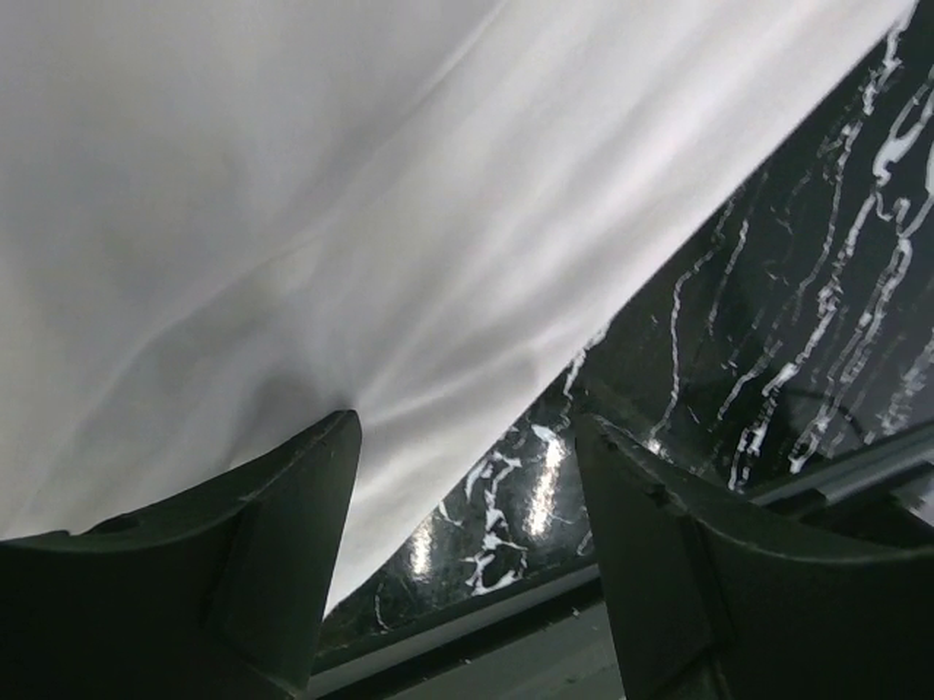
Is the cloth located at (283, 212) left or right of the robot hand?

Left.

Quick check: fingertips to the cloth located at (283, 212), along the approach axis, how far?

1.7 centimetres in the pointing direction.

